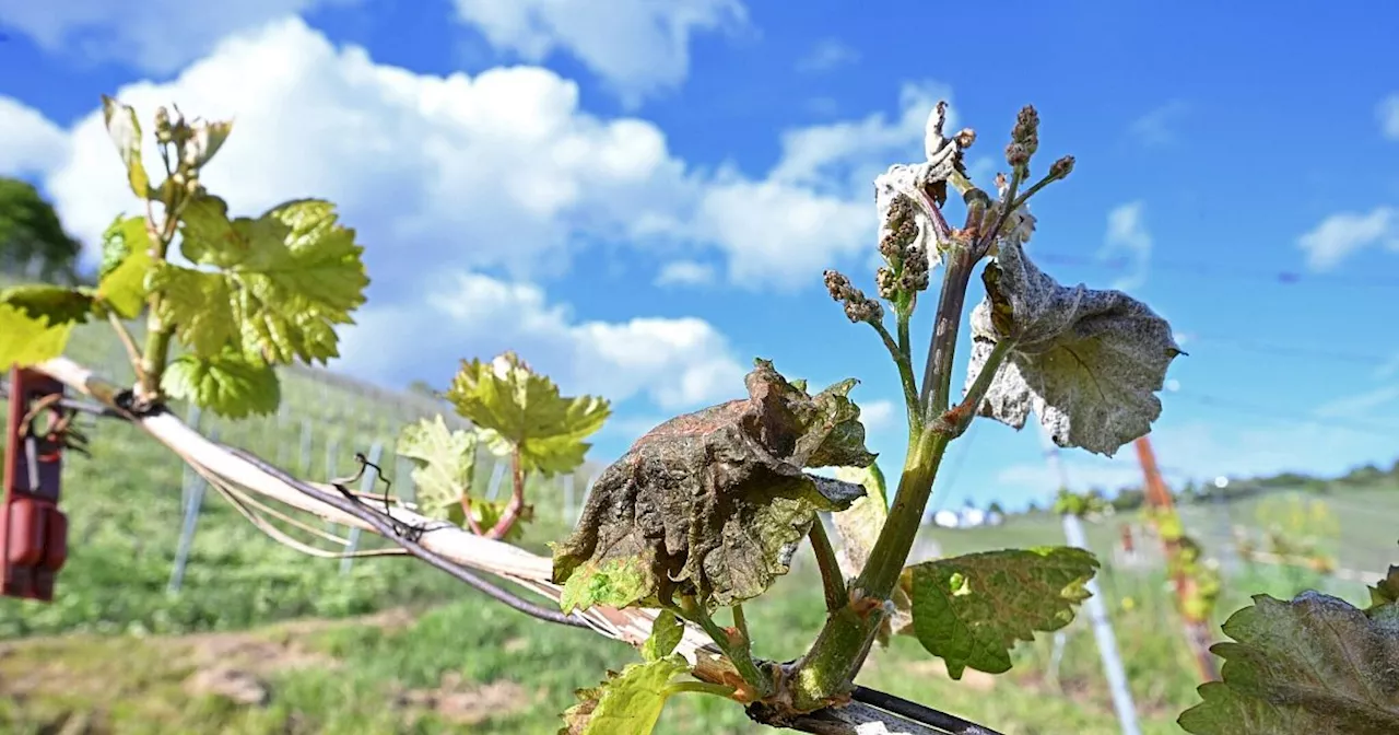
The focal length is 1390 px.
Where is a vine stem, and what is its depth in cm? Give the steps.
Location: (885, 556)
Edges: (806, 708), (1003, 341)
Span in the image = √((1003 − 806)² + (708 − 341)²) = 417 px
Real span ≈ 10.0 cm
Distance = focal length × real span ÷ span in the image = 1390 × 10.0 ÷ 417 = 33.3 cm
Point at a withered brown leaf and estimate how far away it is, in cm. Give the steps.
Location: (715, 498)
Edges: (564, 593), (858, 408)
Span in the image = √((858 − 564)² + (593 − 408)²) = 347 px
Real span ≈ 8.0 cm
Distance = focal length × real span ÷ span in the image = 1390 × 8.0 ÷ 347 = 32.0 cm
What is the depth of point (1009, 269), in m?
0.351
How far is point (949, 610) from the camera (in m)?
0.395
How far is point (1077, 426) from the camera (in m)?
0.405
